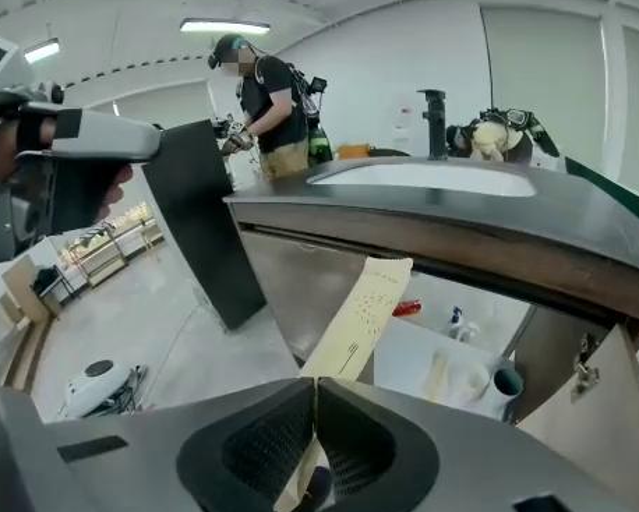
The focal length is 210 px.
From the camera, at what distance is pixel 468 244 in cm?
19.4

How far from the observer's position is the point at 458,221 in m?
0.185

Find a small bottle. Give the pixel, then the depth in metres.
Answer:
(454, 324), 0.738 metres

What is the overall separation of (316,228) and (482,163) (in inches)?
19.53

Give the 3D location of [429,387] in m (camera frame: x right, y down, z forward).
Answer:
(0.311, 0.366, 0.491)

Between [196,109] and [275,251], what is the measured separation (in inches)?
171.58

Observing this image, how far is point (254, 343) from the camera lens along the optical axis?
98.2cm

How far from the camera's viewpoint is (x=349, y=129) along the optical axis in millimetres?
3143

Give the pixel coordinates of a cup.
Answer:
(505, 384)

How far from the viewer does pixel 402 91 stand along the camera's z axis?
2398mm

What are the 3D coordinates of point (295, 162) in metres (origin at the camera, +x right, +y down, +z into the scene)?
(-0.151, -0.582, 1.266)

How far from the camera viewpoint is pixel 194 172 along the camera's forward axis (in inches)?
32.25

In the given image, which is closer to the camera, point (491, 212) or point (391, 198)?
point (491, 212)

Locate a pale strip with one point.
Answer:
(359, 311)

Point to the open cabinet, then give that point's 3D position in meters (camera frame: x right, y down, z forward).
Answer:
[416, 366], at (0.297, 0.332, 0.559)

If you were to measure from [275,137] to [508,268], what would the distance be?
4.303 feet

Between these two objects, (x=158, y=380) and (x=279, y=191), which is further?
(x=158, y=380)

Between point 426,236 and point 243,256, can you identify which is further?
point 243,256

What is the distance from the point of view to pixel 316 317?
0.495m

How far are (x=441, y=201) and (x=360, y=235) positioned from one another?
0.113 m

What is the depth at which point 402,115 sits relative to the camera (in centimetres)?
246.9
